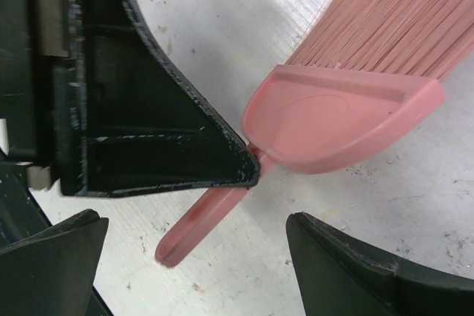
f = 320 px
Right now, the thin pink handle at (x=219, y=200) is 1.8 centimetres from the gripper tips.
